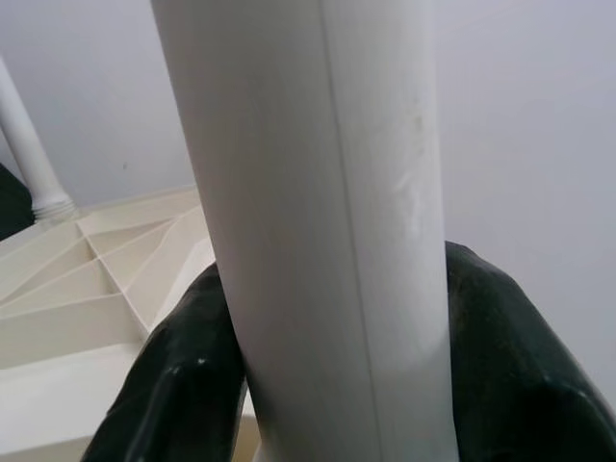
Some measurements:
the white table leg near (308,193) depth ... 2.2 in
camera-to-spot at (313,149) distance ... 2.1 in
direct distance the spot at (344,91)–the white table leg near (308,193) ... 0.6 in
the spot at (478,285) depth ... 2.6 in
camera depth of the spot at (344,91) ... 2.1 in
